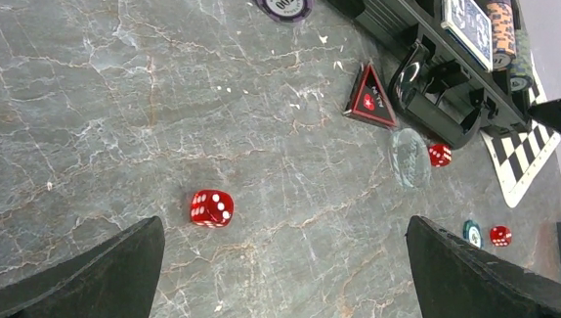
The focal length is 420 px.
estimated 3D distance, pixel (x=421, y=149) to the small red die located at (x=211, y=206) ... 25 cm
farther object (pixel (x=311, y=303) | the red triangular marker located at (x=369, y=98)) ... the red triangular marker located at (x=369, y=98)
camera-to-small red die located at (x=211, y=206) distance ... 23 cm
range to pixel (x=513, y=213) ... 54 cm
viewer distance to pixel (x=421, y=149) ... 40 cm
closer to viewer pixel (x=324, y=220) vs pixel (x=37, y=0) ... pixel (x=37, y=0)
